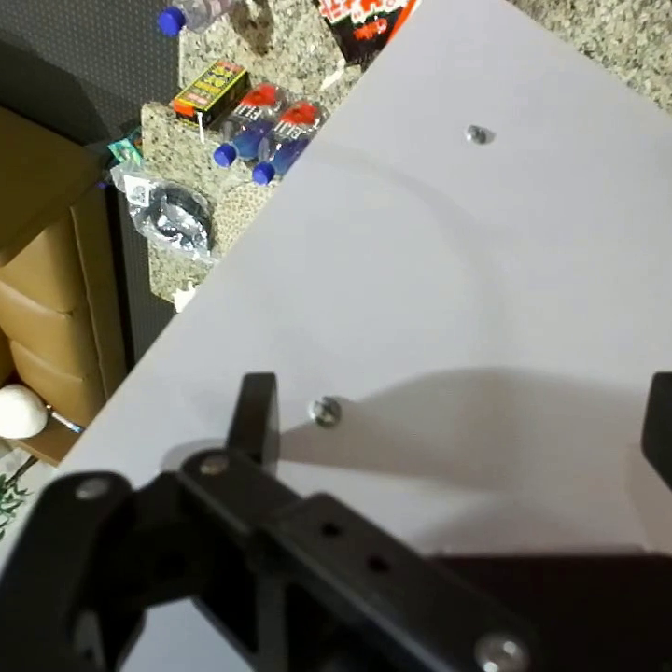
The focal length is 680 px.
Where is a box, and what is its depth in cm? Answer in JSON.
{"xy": [214, 91], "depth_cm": 105.0}
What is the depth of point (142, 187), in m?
1.20
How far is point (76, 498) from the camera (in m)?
0.10
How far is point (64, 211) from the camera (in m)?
2.53
